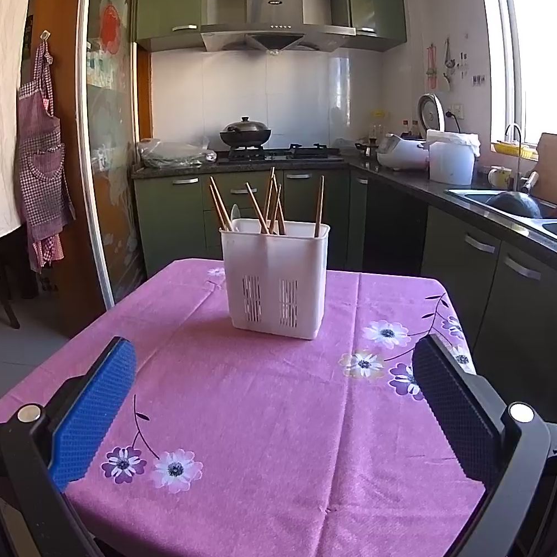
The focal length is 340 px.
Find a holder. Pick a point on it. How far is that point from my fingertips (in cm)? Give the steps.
Where the fingertips would meet: at (272, 342), depth ≈ 12.9 cm
Holder: at (276, 279), depth ≈ 45.3 cm
Ahead = object depth − fingertip depth = 45.3 − 12.9 = 32.4 cm
Right of the fingertips ≈ 0.7 cm
Down from the fingertips ≈ 0.5 cm
Total distance = √(ahead² + right² + down²) = √(32.4² + 0.7² + 0.5²) = 32.4 cm
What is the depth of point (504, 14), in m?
1.107
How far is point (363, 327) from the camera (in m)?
0.497
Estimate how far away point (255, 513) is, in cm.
22.8
